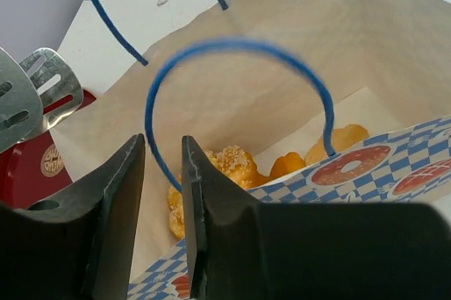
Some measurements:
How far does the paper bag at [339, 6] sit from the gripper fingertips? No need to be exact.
24cm.
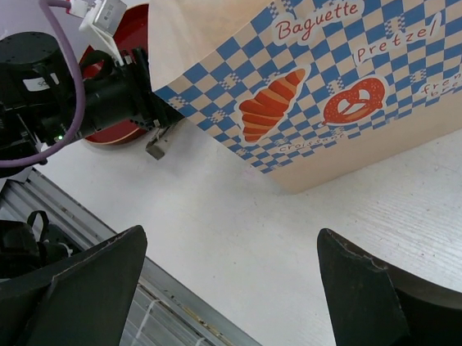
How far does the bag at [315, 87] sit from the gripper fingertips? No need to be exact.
14cm.
